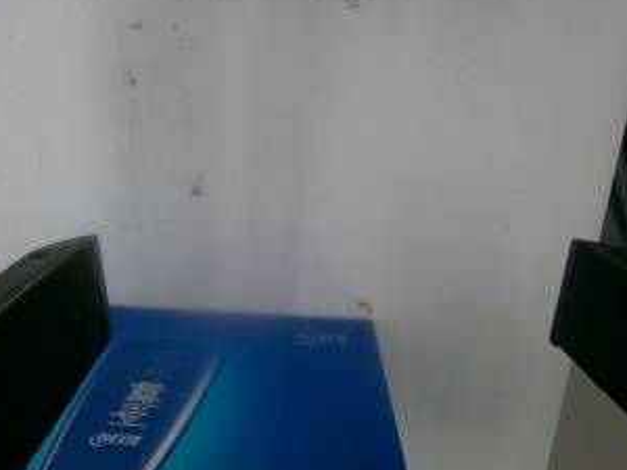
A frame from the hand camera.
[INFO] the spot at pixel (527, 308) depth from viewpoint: 313 millimetres.
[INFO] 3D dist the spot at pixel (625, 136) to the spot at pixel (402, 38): 223 millimetres.
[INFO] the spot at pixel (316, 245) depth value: 300 millimetres.
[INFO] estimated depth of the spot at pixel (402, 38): 261 millimetres.
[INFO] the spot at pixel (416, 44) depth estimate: 262 millimetres.
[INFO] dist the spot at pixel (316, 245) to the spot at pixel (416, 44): 134 millimetres.
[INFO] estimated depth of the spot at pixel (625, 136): 368 millimetres.
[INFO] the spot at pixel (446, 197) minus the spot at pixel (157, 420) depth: 86 millimetres.
